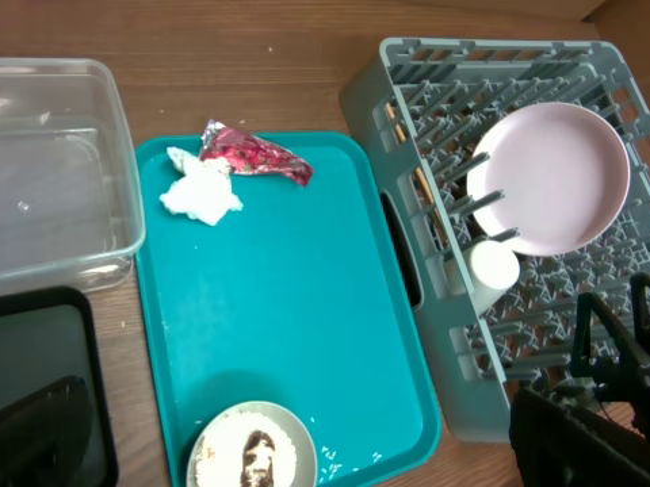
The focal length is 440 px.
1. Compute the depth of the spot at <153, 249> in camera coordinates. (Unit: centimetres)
About 45.4cm.
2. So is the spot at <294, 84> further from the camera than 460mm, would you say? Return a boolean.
True
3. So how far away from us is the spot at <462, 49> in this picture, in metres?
About 0.611m.
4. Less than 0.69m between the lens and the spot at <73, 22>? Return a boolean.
True
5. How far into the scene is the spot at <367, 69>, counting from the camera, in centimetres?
I'd say 55.8cm.
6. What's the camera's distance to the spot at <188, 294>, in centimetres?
Roughly 45.7cm from the viewpoint.
